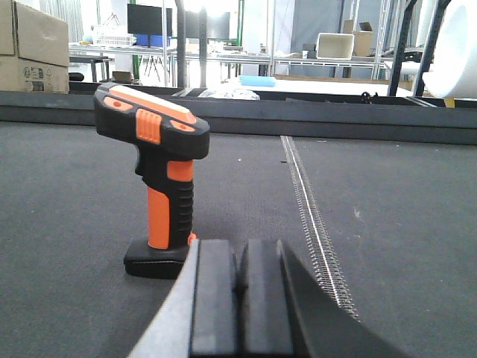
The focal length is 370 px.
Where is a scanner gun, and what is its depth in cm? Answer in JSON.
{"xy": [161, 180], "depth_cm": 34.5}
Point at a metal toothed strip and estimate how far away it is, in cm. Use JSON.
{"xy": [312, 215], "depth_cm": 51.8}
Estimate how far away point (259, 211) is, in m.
0.53
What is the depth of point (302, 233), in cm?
47.0
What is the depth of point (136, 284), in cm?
36.4
